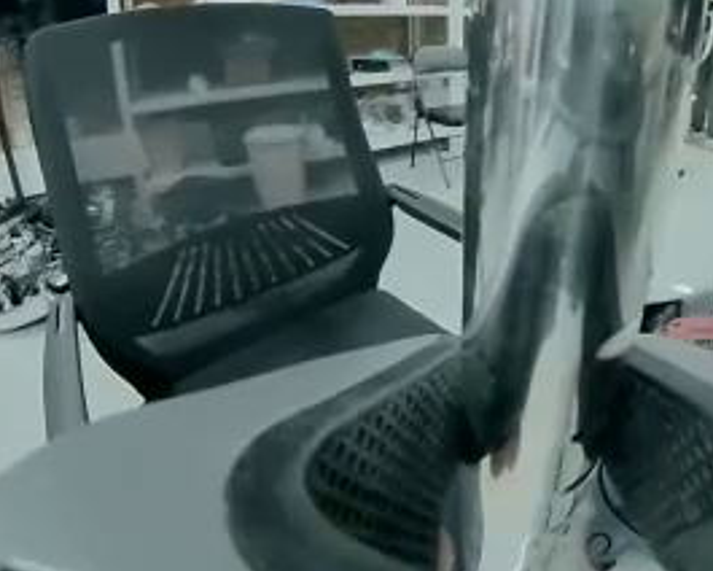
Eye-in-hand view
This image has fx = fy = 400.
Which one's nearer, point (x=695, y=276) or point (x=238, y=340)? Point (x=238, y=340)
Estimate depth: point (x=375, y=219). 29.0 in
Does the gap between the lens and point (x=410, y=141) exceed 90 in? Yep
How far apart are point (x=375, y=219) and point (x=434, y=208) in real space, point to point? 4.5 in
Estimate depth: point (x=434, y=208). 26.5 in
